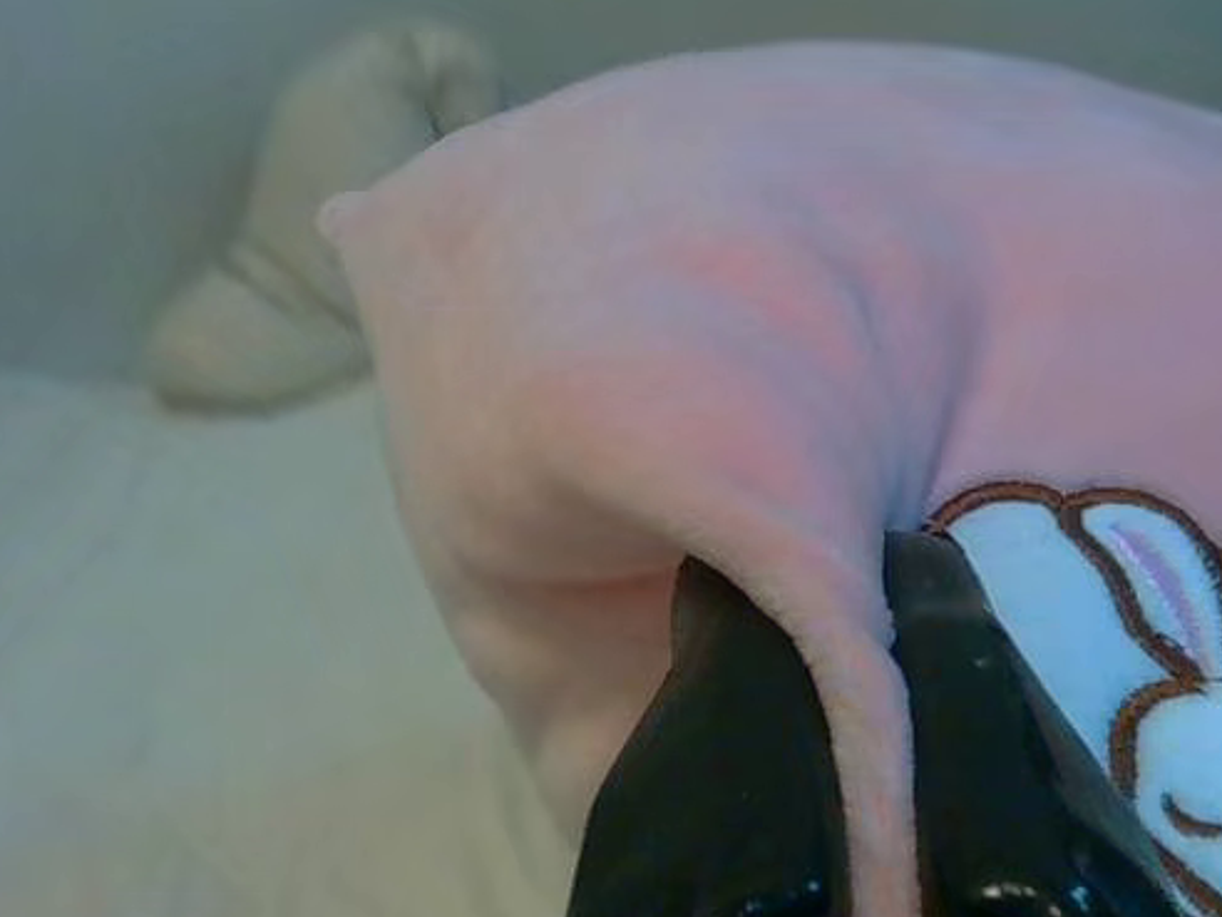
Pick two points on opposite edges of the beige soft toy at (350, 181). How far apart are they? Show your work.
Real size ~ 37.3 cm
Edge pixels: (227, 407), (437, 23)
Size in the image = sqrt((437 - 227)**2 + (407 - 23)**2) = 438 px
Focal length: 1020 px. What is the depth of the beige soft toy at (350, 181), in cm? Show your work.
Distance = focal length * real size / size in the image = 1020 * 37.3 / 438 = 86.9 cm
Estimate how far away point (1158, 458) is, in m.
0.12
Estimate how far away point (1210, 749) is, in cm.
10.5
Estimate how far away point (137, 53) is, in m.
0.89
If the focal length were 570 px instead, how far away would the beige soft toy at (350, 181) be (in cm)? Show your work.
Distance = focal length * real size / size in the image = 570 * 37.3 / 438 = 48.5 cm
